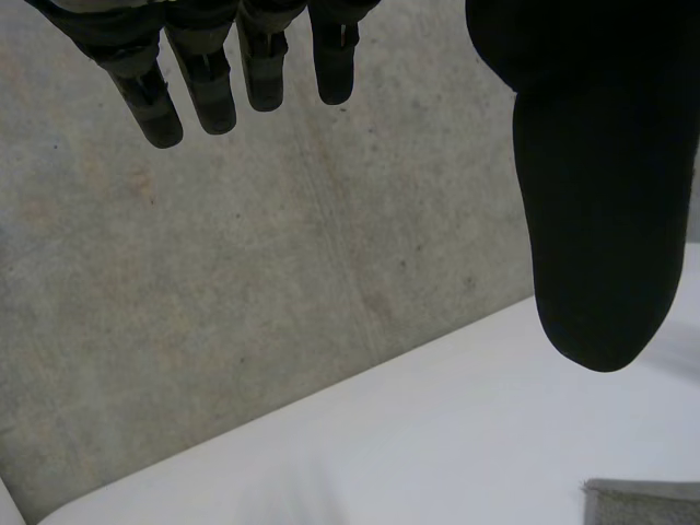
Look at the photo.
Please identify which of the spot at pixel (427,223) and the spot at pixel (446,387) is nearest the camera.
(A) the spot at pixel (446,387)
(B) the spot at pixel (427,223)
Answer: A
How far away does the spot at pixel (330,417) sit from the point where this was shot?
(A) 45.1 inches
(B) 7.7 inches
(C) 13.9 inches
(D) 25.0 inches
Answer: D
Distance from the spot at pixel (372,445) to the spot at pixel (330,417)?
(A) 4.3 inches
(B) 9.2 inches
(C) 6.3 inches
Answer: A
How far away does the spot at pixel (9,229) sit from the point where this was shot?
(A) 33.8 inches
(B) 22.8 inches
Answer: B
Guess how far the spot at pixel (357,177) is from the lens.
(A) 77.1 inches
(B) 16.7 inches
(C) 27.9 inches
(D) 46.3 inches
Answer: C
Who is nearer to the camera, the spot at pixel (372,445) or the spot at pixel (186,286)?
(A) the spot at pixel (186,286)
(B) the spot at pixel (372,445)
Answer: B
